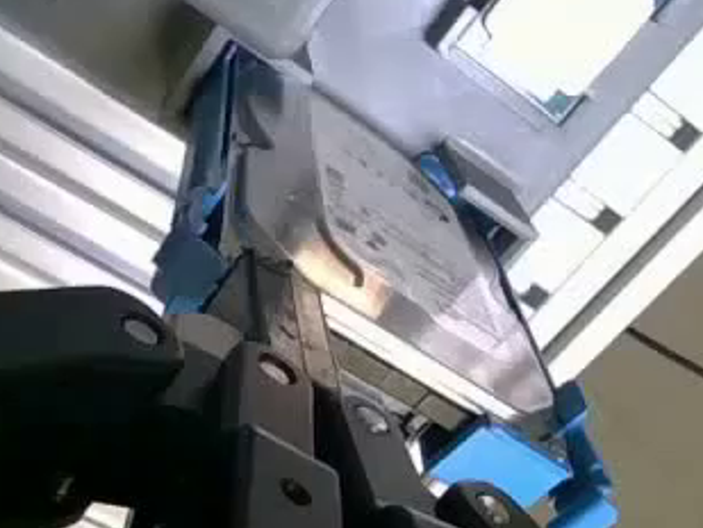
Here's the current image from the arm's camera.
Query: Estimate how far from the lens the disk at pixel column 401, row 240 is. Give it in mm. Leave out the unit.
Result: 239
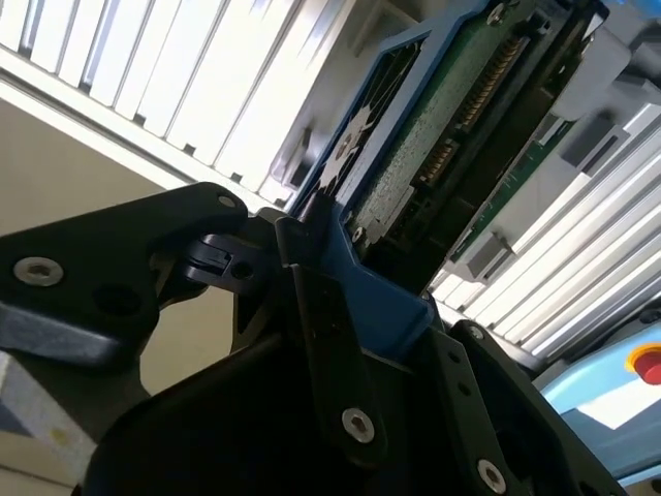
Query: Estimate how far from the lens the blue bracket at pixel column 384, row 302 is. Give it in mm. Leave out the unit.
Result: 112
